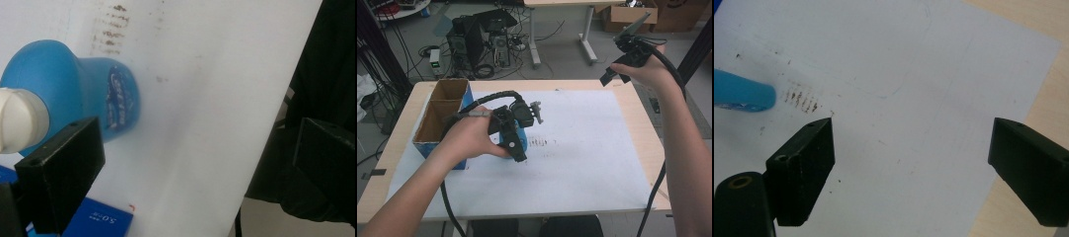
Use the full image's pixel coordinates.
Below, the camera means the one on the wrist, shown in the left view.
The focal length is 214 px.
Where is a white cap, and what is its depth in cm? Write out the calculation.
Position in the image: (2, 120)
Opposite edges: (9, 88), (9, 153)
Span in the image = 153 - 88 = 65 px
Real span ≈ 3.2 cm
Depth = focal length × real span / span in the image = 214 × 3.2 / 65 = 10.5 cm
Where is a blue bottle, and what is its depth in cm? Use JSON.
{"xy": [74, 99], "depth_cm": 13.2}
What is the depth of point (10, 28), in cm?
28.6
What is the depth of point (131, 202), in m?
0.308
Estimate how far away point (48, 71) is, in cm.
12.5
